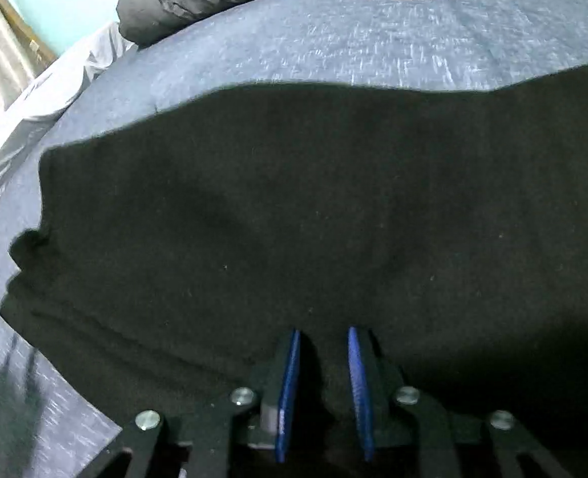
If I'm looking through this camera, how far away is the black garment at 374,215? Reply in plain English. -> The depth is 115 mm.
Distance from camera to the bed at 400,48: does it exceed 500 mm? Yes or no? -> No.
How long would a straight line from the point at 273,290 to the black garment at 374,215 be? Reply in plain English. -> Looks like 48 mm.
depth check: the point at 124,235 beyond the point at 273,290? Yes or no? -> Yes.
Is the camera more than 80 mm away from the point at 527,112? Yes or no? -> Yes.
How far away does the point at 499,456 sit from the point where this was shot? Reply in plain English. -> Roughly 45 mm.
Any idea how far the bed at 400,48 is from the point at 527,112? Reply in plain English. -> Approximately 155 mm.
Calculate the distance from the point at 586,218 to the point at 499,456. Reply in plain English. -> That's roughly 95 mm.
